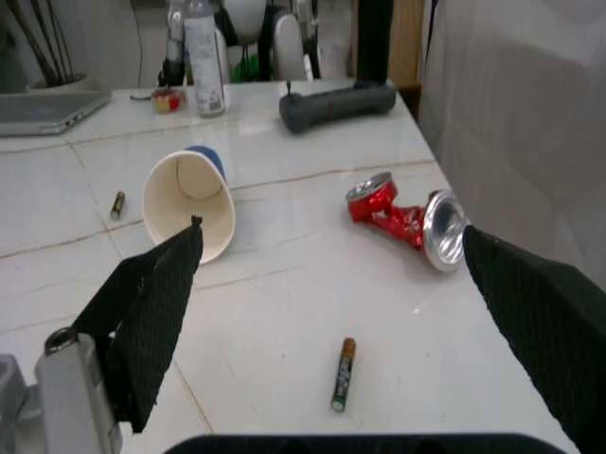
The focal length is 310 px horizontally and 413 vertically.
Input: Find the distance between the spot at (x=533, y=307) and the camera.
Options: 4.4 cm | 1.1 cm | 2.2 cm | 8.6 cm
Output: 8.6 cm
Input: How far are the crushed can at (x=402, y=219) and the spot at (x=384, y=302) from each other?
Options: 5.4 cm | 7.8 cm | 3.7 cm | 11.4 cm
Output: 7.8 cm
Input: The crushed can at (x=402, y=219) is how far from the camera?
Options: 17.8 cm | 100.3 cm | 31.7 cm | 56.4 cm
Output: 31.7 cm
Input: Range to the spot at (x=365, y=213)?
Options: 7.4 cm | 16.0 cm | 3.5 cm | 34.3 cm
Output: 34.3 cm
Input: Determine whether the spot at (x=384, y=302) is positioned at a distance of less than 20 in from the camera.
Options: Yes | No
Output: Yes
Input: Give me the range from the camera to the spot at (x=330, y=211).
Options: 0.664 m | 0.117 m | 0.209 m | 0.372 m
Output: 0.372 m
